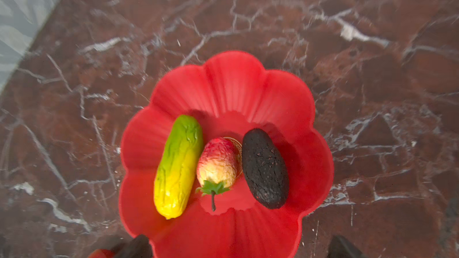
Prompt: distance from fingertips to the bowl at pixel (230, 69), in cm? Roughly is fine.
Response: 21 centimetres, roughly.

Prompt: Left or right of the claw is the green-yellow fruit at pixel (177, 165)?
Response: Left, no doubt.

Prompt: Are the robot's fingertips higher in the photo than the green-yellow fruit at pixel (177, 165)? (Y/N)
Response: N.

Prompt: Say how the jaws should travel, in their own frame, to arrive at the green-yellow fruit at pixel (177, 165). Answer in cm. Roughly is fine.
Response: Move 7 centimetres to the left, 5 centimetres down and 13 centimetres forward.

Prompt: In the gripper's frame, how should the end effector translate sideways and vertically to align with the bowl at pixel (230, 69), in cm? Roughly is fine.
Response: To center the bowl at pixel (230, 69) on the tool axis, the gripper moves 1 centimetre to the left and 4 centimetres up.

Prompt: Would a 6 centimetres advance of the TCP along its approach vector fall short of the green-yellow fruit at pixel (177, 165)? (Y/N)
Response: Y

